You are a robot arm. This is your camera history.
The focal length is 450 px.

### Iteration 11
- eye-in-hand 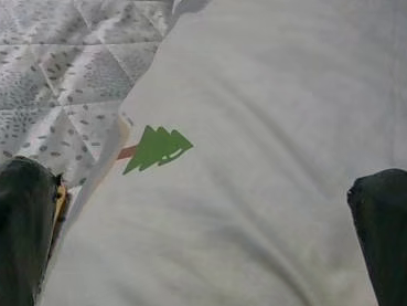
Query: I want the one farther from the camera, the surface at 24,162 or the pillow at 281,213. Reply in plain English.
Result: Given the surface at 24,162 and the pillow at 281,213, the farther one from the lens is the pillow at 281,213.
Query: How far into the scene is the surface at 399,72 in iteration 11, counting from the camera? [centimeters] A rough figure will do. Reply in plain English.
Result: From the lens, the surface at 399,72 in iteration 11 is about 30 cm away.
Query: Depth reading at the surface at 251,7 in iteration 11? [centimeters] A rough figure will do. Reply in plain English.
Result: The surface at 251,7 in iteration 11 is at a depth of 37 cm.

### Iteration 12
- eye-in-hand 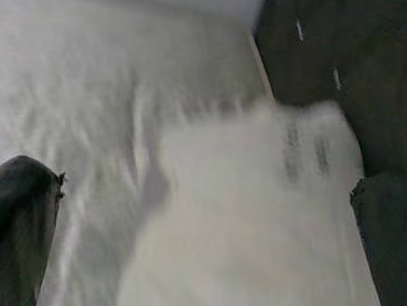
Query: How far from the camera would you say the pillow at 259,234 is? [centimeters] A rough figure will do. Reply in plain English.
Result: The pillow at 259,234 sits 45 cm from the camera.
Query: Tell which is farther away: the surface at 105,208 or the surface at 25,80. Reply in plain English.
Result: Of the surface at 105,208 and the surface at 25,80, the one with the larger depth is the surface at 25,80.
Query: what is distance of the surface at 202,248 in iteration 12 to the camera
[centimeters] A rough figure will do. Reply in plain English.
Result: The estimated depth of the surface at 202,248 in iteration 12 from the camera is 45 cm.
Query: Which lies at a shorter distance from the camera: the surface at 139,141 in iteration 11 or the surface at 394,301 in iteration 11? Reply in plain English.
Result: Comparing the surface at 139,141 in iteration 11 with the surface at 394,301 in iteration 11, the nearer to the camera is the surface at 394,301 in iteration 11.
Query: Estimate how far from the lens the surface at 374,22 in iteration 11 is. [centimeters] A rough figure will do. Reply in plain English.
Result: The camera's distance to the surface at 374,22 in iteration 11 comes out to 35 cm.
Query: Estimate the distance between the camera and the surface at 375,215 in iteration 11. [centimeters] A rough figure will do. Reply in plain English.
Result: The camera sees the surface at 375,215 in iteration 11 at a depth of 9 cm.
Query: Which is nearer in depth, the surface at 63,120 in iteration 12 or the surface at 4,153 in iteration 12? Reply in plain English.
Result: Measured from the camera, the closer of the surface at 63,120 in iteration 12 and the surface at 4,153 in iteration 12 is the surface at 4,153 in iteration 12.
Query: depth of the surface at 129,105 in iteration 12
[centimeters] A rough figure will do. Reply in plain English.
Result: The surface at 129,105 in iteration 12 has a depth from the camera of 91 cm.
